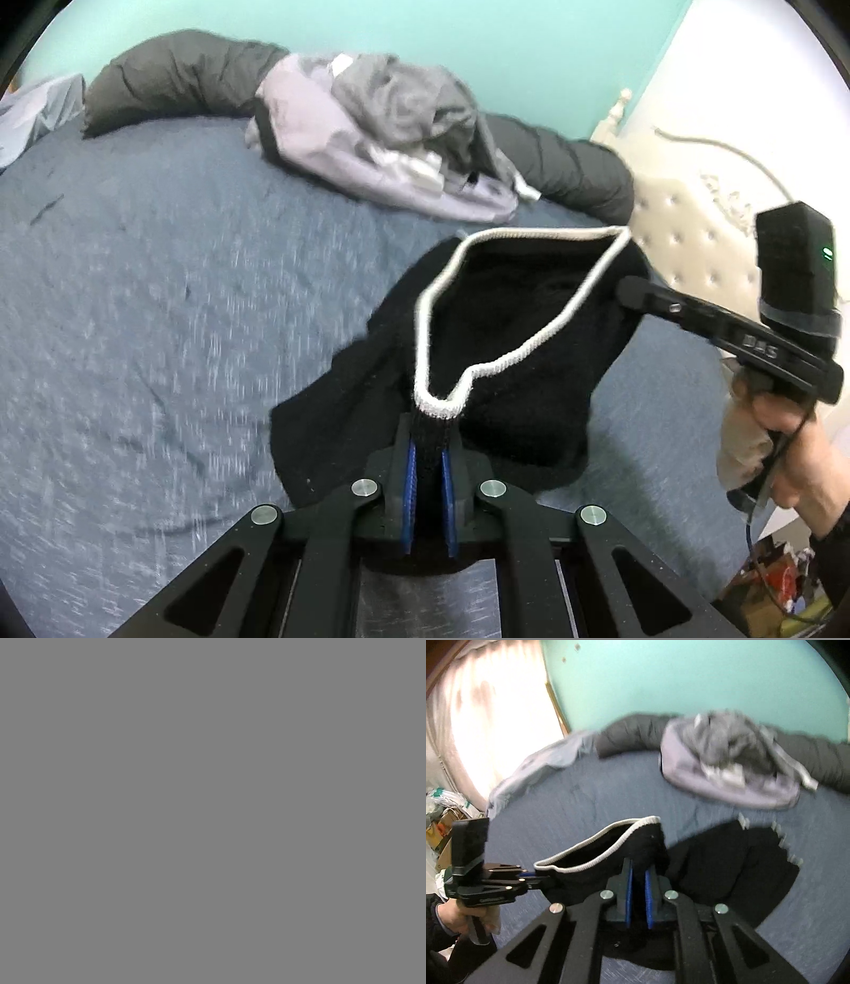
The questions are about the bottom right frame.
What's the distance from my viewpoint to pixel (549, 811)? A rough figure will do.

624 millimeters

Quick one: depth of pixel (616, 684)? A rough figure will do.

964 millimeters

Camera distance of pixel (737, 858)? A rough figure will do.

258 millimeters

